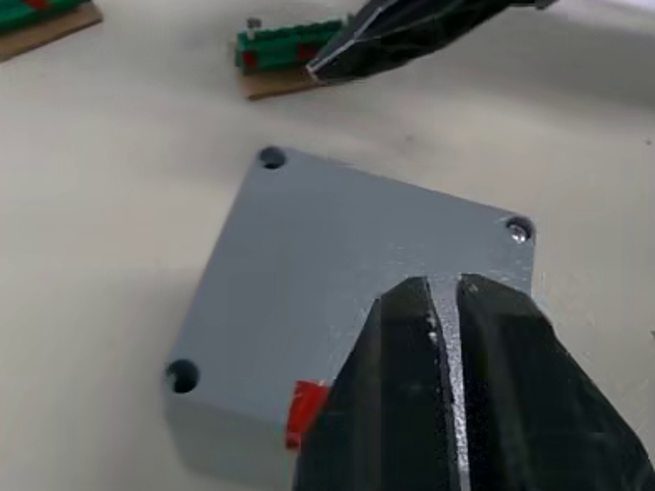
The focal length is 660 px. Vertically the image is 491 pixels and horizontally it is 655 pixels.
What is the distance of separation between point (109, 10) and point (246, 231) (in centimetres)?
16.7

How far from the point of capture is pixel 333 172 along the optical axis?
17.1 centimetres

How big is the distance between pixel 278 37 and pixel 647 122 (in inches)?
6.54

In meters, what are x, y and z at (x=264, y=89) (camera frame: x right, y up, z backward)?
(-0.024, 0.060, -0.257)

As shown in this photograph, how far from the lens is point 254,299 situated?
0.15m

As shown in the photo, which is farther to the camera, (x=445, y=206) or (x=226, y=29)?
(x=226, y=29)

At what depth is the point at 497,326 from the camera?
7.5cm

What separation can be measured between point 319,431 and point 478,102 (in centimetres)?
23.2

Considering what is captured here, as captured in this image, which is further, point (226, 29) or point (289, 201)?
point (226, 29)

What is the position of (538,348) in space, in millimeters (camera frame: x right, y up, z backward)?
(23, -11, -71)

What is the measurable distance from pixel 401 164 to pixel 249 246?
108 mm

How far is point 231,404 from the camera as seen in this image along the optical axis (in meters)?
0.14

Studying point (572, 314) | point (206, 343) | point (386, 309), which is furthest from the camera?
point (572, 314)

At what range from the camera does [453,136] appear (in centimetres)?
26.2

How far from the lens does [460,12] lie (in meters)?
0.20

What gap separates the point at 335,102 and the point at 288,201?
4.32 inches

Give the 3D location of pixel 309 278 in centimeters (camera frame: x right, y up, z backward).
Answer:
(-0.4, -0.8, -15.5)

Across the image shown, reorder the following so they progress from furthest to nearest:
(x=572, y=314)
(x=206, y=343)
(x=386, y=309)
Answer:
(x=572, y=314), (x=206, y=343), (x=386, y=309)

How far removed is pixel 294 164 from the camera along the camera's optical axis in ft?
0.56

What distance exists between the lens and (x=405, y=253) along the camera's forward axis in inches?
6.37

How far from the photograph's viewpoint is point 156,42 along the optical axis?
0.898ft

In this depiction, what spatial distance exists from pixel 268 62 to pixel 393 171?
0.06m

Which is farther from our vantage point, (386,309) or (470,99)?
(470,99)
